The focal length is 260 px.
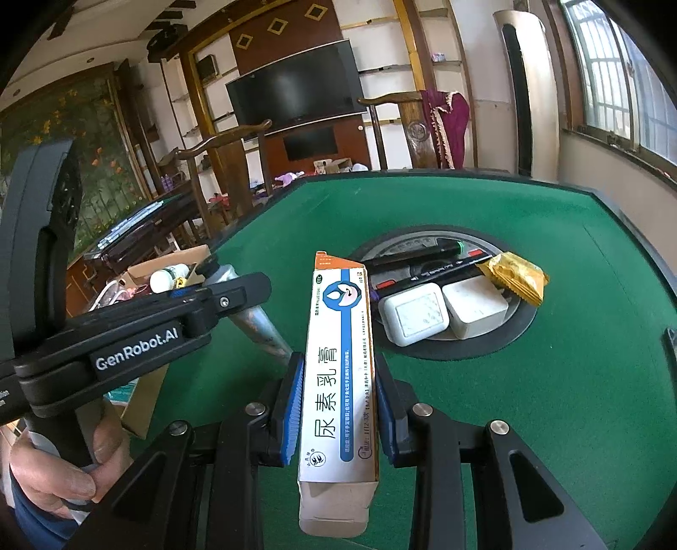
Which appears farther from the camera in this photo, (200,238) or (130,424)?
(200,238)

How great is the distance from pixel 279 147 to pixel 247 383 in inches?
99.98

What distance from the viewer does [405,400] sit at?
0.272ft

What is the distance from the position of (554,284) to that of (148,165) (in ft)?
12.389

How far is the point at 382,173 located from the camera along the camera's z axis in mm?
607

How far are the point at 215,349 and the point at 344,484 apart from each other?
0.737 ft

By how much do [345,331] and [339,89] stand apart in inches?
87.81

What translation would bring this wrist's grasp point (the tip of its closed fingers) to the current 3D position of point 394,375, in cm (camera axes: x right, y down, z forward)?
(4.6, 2.7, 6.1)

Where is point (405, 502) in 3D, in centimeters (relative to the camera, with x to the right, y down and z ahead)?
(4.3, 12.7, 11.4)

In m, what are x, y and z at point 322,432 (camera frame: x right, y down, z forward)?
(-0.004, 0.051, 0.085)

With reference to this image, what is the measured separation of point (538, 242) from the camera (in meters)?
0.275

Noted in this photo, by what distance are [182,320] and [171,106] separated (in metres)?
3.414

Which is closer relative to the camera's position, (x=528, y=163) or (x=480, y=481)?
(x=480, y=481)

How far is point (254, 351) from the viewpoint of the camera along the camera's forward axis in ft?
0.789

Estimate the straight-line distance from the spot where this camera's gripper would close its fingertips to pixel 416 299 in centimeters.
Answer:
9.3

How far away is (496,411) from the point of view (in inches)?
5.63

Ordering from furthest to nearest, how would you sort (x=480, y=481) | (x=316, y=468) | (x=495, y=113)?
1. (x=495, y=113)
2. (x=316, y=468)
3. (x=480, y=481)

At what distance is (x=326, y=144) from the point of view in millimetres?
2080

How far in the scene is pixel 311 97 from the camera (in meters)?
1.725

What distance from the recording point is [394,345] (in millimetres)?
213

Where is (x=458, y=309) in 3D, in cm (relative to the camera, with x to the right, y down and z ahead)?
(10.0, 1.3, 19.2)

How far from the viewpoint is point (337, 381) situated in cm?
9.9

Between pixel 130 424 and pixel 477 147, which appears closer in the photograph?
pixel 130 424

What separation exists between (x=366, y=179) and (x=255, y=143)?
2.270 m

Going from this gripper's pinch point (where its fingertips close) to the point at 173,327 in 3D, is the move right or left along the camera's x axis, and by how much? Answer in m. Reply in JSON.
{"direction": "left", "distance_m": 0.055}

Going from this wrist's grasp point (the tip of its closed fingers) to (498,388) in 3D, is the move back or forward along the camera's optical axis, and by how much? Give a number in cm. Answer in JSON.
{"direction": "forward", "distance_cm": 2.7}

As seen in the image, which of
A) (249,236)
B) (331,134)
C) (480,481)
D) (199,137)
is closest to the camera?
(480,481)
